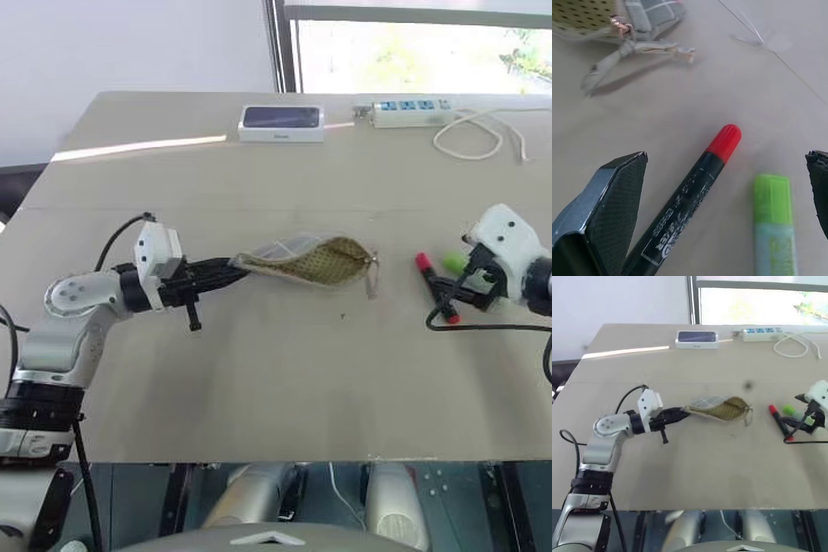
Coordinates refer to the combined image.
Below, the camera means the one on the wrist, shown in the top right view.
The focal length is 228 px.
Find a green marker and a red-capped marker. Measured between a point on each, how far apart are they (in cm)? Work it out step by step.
Green marker: at (773, 221), depth ≈ 14.4 cm
Red-capped marker: at (691, 190), depth ≈ 13.6 cm
Gap across the image ≈ 5.5 cm
Depth gap = 14.4 - 13.6 = 0.8 cm
Distance = sqrt(gap across the image^2 + depth gap^2) = sqrt(5.5^2 + 0.8^2) = 5.6 cm
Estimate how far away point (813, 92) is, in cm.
22.9
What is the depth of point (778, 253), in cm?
13.7
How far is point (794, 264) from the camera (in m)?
0.14
